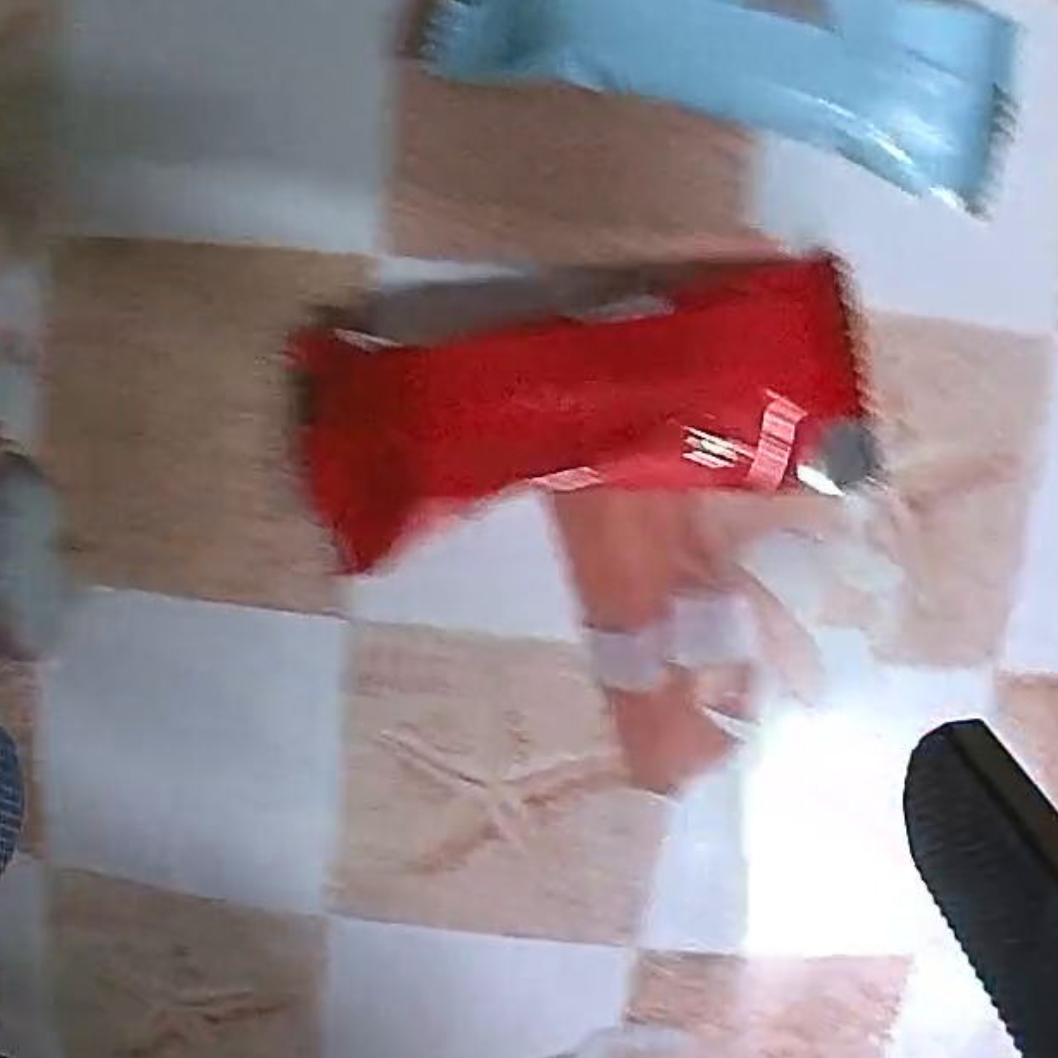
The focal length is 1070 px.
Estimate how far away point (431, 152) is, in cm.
18.5
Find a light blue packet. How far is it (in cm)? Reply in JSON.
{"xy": [872, 68], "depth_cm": 16.5}
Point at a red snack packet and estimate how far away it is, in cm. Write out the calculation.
Location: (719, 379)
Opposite edges: (298, 455), (855, 358)
Size in pixels = √((855 - 298)² + (455 - 358)²) = 565 px
Real size ≈ 9.8 cm
Distance = focal length · real size / size in pixels = 1070 · 9.8 / 565 = 18.6 cm
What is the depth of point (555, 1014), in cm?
20.5
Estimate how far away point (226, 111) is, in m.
0.187
